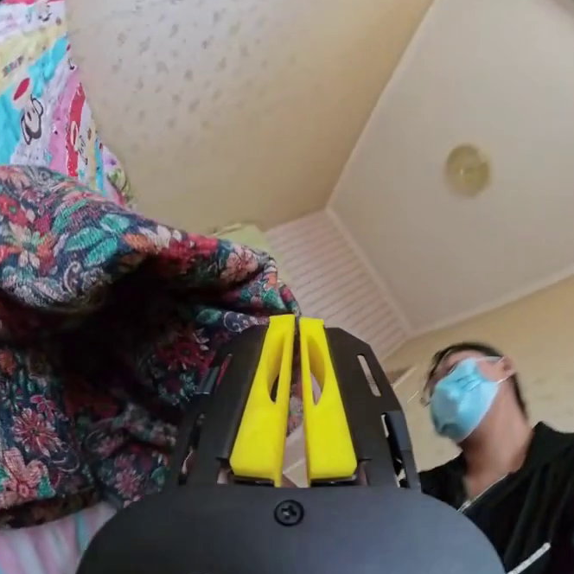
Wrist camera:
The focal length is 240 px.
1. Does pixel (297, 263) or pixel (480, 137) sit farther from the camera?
pixel (297, 263)
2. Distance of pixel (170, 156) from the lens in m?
1.64 m
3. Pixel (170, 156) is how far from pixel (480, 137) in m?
2.65 m
